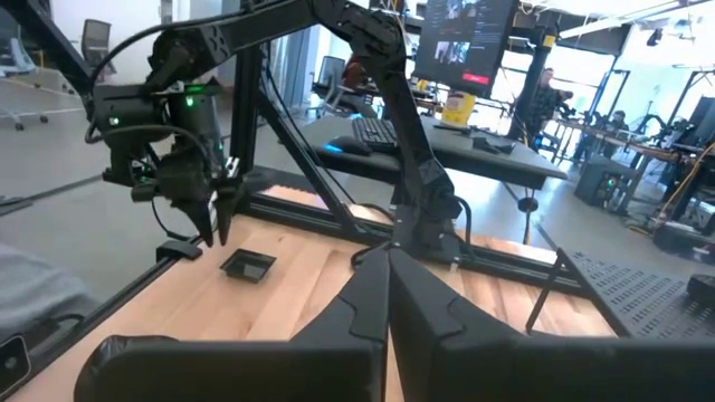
Prompt: What's the distance to the square plate seen at (x=248, y=266) from the camera position in meters? Roughly is fine.
Response: 0.5m.

Prompt: What's the distance to the point at (x=235, y=96) from the camera position in meters? Roughly is fine.
Response: 0.6m.

Prompt: What's the distance to the point at (x=60, y=112) from the camera position in meters? Roughly is fine.
Response: 3.8m.

